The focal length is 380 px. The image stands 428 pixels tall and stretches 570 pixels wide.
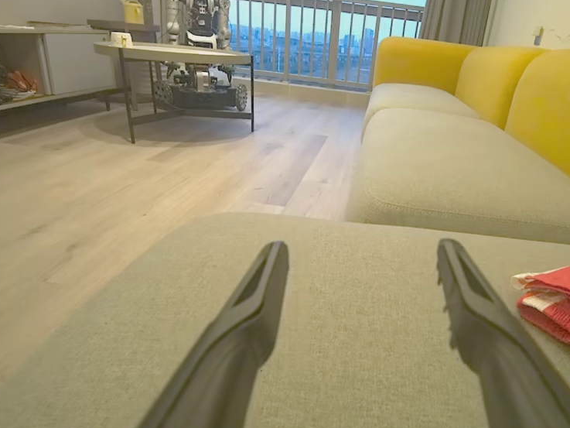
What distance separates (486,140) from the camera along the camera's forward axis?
3.587 feet

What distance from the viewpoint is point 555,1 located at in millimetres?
1798

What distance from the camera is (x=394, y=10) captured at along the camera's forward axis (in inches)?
142.78

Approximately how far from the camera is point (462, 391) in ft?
0.84

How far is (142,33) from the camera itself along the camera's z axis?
3.02 m

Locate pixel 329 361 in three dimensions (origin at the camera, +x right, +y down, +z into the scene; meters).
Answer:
(0.035, 0.114, 0.289)

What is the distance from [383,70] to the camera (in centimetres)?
285.6

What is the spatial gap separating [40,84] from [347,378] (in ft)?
8.56

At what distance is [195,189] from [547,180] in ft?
4.16

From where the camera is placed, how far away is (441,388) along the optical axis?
0.851 feet

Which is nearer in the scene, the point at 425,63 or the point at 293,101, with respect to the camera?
the point at 425,63

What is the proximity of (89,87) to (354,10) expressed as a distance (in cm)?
254.4

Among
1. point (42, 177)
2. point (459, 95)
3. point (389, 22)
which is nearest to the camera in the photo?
point (42, 177)

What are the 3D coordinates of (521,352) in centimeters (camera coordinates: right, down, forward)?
(4.3, 2.5, 6.1)

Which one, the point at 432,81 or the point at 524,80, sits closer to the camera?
the point at 524,80

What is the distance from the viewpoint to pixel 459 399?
0.821 ft

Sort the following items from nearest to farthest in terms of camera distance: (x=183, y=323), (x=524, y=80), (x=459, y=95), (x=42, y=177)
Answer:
(x=183, y=323), (x=524, y=80), (x=42, y=177), (x=459, y=95)

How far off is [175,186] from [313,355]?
1433 mm

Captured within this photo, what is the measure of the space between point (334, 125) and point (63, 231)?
207.5 cm

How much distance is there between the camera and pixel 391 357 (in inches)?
11.31

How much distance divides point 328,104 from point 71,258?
3.09m

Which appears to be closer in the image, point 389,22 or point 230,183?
point 230,183

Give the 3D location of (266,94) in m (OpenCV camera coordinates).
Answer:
(-0.179, -1.254, 4.076)
